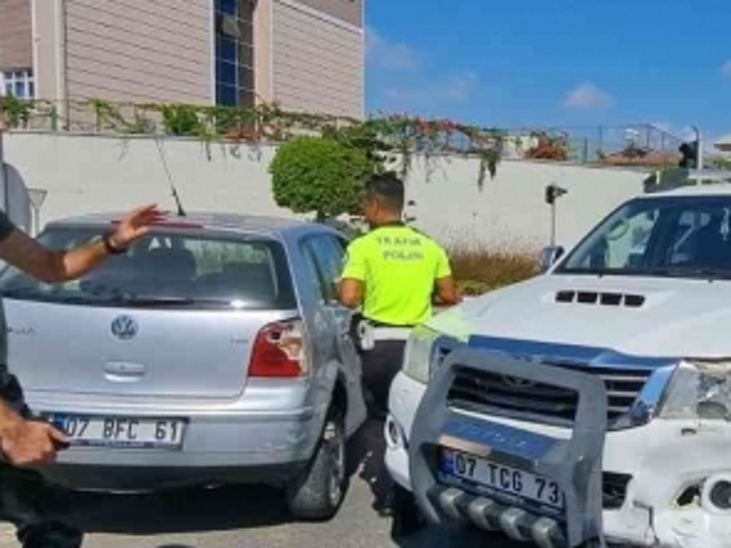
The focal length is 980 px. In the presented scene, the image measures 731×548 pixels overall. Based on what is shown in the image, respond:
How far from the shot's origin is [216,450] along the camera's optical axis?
4.76m

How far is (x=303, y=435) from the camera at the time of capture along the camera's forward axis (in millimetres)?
4910

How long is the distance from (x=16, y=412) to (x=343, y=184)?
21345 millimetres

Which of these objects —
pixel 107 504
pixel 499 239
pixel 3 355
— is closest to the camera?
pixel 3 355

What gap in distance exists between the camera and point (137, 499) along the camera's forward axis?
19.0ft

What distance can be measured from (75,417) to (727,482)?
3.03 meters

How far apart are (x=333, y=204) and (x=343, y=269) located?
18.6 metres

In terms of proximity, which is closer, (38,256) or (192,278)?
(38,256)

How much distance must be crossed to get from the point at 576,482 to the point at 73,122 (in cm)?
2639

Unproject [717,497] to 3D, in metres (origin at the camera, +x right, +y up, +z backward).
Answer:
(1.24, -0.79, -3.24)

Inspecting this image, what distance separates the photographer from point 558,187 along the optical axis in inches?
1087

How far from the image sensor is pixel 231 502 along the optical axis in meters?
5.69

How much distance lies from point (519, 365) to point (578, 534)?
67 centimetres

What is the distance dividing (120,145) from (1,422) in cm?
2458

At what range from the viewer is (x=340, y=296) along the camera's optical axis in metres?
5.40

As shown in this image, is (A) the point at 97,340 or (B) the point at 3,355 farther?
(A) the point at 97,340

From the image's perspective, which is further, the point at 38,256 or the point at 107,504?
the point at 107,504

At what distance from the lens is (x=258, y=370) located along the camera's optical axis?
4.84 meters

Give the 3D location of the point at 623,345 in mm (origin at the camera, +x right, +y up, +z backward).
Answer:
(962, -269, -3519)

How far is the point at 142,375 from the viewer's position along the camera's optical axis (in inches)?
191

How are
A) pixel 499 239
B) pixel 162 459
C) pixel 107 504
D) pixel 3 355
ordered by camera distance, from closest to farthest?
1. pixel 3 355
2. pixel 162 459
3. pixel 107 504
4. pixel 499 239

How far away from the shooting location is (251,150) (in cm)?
2667

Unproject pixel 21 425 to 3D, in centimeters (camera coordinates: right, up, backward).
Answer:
(-88, -41, -281)
